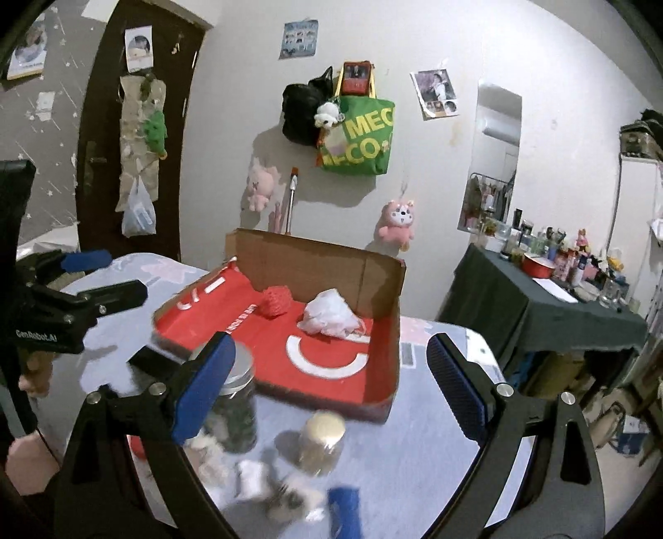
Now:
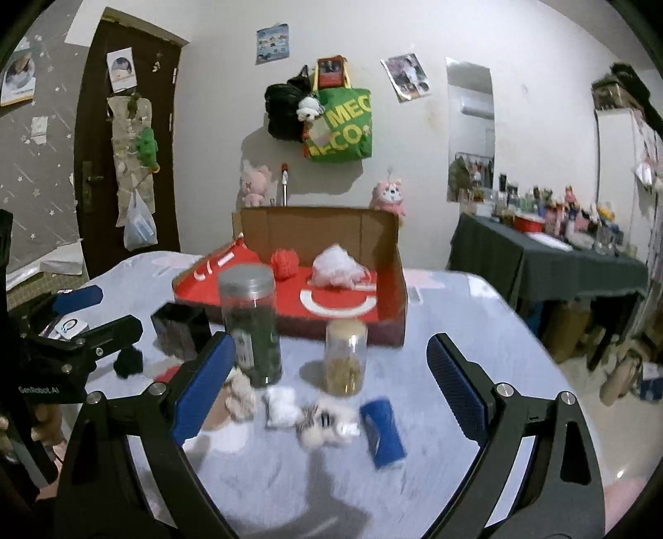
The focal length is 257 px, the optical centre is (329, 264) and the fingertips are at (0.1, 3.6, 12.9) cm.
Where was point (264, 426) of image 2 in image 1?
[234, 496]
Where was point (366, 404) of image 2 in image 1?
[335, 487]
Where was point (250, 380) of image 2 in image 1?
[224, 449]
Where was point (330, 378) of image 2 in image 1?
[304, 459]
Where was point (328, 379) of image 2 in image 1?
[302, 458]
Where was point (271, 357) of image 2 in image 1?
[245, 434]
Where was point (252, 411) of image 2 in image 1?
[223, 482]
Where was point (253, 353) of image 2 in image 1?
[228, 430]
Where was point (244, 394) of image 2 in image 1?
[216, 470]
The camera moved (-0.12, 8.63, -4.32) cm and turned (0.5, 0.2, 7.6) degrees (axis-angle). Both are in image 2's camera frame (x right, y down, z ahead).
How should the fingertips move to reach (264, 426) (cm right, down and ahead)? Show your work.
Same point in image 1: (234, 496)
Lens distortion: too large to triangulate
Depth ~ 20.5 cm
Right of the camera ~ -6.2 cm
Down from the camera ~ 15.5 cm
Offset = (right, down, depth) - fingertips = (-6.2, 15.5, 20.5) - (0.1, 3.6, 12.9) = (-6.3, 11.9, 7.6) cm
Would closing now pinch that exact spot? no
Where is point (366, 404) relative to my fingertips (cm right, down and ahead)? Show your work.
Same point in image 1: (335, 487)
Lens distortion: too large to triangulate
Depth ~ 22.4 cm
Right of the camera ~ 3.6 cm
Down from the camera ~ 13.7 cm
Offset = (right, down, depth) - fingertips = (3.6, 13.7, 22.4) - (0.1, 3.6, 12.9) = (3.5, 10.1, 9.5) cm
Would closing now pinch that exact spot? no
